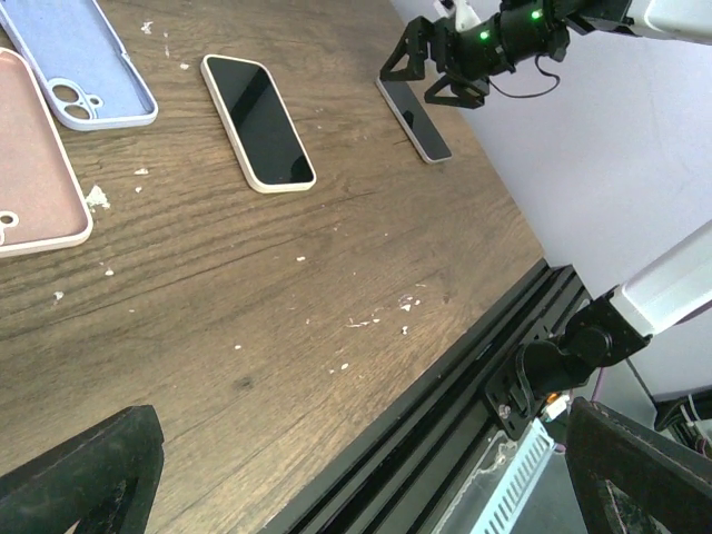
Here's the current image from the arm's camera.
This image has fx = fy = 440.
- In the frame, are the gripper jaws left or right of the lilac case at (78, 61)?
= right
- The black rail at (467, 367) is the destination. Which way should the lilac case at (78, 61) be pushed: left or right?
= right
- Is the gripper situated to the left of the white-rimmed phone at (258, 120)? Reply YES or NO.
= NO.
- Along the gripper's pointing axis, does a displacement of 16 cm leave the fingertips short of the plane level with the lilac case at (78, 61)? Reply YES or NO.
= YES.
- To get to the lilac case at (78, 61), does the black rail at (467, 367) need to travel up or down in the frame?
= up
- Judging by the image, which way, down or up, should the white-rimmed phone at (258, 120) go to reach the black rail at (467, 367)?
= down
